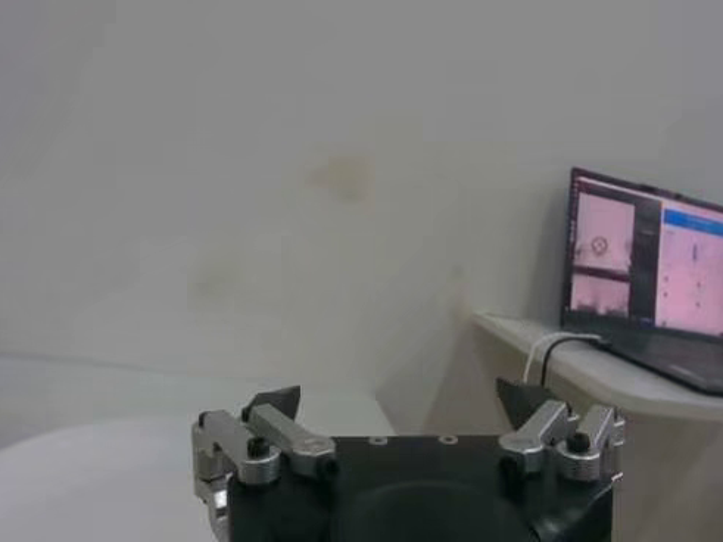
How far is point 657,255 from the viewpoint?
0.80 meters

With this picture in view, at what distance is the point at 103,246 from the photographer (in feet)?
2.20

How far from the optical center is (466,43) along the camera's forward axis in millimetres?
745

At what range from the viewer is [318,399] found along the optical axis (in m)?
0.72

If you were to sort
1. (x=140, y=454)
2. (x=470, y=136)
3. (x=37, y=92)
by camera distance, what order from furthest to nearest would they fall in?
(x=470, y=136)
(x=37, y=92)
(x=140, y=454)

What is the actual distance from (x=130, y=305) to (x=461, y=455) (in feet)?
2.09

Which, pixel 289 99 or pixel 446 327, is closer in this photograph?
pixel 289 99

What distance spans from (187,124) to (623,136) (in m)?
0.71

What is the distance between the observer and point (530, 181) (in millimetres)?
801

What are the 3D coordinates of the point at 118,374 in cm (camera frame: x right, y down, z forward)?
(-32.6, 13.9, 66.4)

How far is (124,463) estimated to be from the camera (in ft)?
1.48

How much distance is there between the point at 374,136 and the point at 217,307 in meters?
0.34

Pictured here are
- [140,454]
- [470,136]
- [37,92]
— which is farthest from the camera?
[470,136]

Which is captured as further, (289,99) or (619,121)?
(619,121)

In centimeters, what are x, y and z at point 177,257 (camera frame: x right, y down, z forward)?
(-25.7, -1.9, 69.4)

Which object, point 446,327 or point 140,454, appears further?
point 446,327

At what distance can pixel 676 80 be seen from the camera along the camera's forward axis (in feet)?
2.75

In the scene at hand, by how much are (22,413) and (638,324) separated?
0.84 metres

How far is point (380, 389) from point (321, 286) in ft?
0.65

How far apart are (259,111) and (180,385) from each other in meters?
0.39

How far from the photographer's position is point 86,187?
0.66 metres

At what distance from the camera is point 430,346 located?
0.80 metres

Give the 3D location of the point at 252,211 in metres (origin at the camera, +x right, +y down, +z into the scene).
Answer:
(-0.156, -0.085, 0.708)
